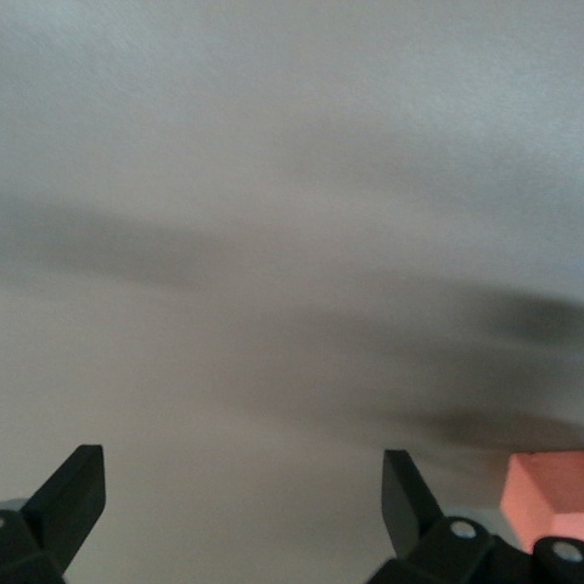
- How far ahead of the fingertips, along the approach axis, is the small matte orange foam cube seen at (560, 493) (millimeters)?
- about 147 millimeters
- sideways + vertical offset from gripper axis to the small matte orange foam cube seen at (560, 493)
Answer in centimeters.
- right: 20.5 centimeters / down: 8.4 centimeters
